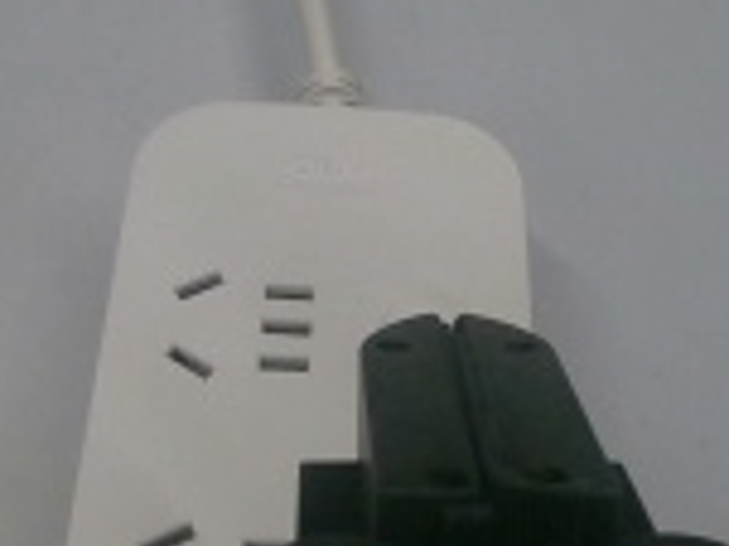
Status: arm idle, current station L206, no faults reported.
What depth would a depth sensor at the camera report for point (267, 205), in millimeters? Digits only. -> 175
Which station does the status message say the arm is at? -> Station L206
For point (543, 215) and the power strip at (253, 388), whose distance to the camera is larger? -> point (543, 215)
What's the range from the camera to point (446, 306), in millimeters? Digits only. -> 166
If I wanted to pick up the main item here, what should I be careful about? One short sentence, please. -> Hold the power strip by its sides, and don't pull on the cord or poke anything into the slots.
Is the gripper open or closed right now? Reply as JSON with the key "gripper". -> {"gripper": "closed"}
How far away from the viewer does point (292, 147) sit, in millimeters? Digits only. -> 182
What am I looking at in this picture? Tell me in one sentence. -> A white power strip with a pale cord lies on a plain greyish surface, with a dark gripper in front of it at the bottom of the view.
